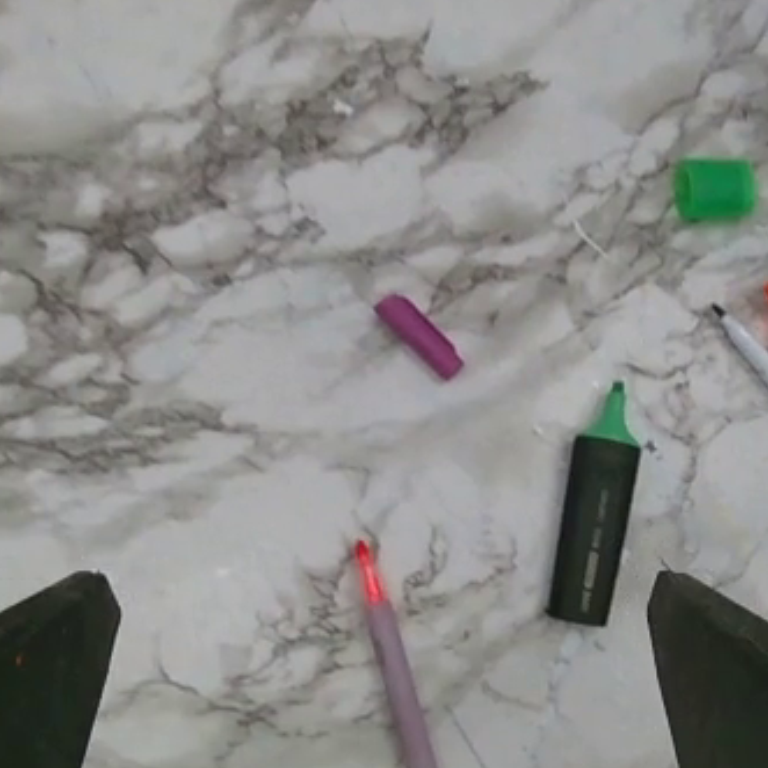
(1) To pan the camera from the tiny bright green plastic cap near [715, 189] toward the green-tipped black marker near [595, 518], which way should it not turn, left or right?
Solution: Right.
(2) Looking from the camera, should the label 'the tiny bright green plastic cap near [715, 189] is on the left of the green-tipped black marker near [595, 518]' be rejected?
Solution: Yes.
